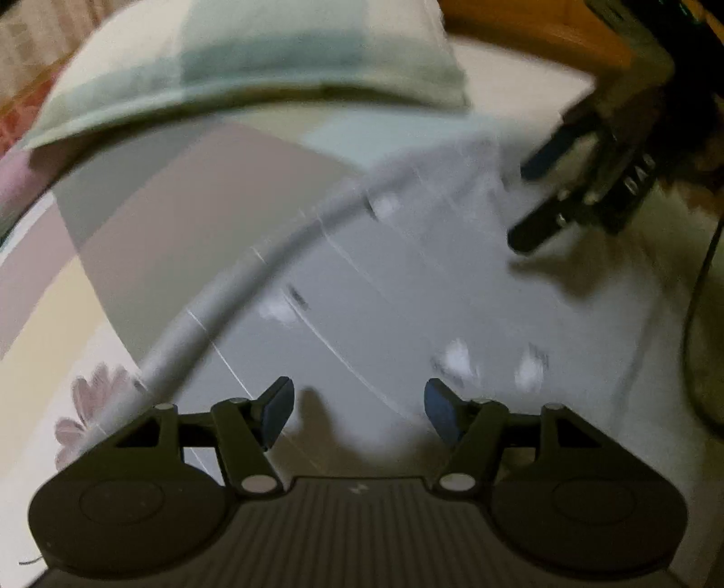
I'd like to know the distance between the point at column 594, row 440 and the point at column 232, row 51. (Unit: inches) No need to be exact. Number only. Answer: 18
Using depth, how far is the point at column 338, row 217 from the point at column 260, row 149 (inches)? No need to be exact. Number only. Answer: 5
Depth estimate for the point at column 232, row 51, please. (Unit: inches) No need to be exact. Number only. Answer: 11
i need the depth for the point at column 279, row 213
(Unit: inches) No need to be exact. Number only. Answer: 10
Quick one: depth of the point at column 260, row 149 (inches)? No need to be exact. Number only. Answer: 12
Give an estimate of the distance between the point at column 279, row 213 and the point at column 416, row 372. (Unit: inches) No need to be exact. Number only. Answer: 6
